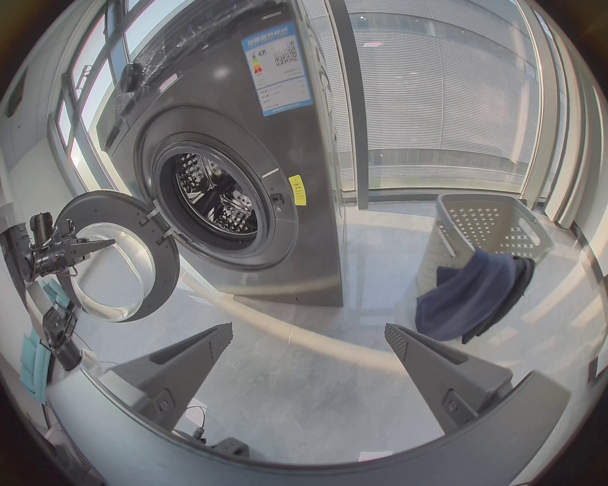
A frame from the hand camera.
the point at [429, 233] depth:
28 in
the point at [253, 145] z-depth:
9 in
range the point at [253, 145] to the point at [213, 301]:
30 in
distance from camera to the point at [200, 262]:
21 in
the point at [213, 301] camera range:
28 in
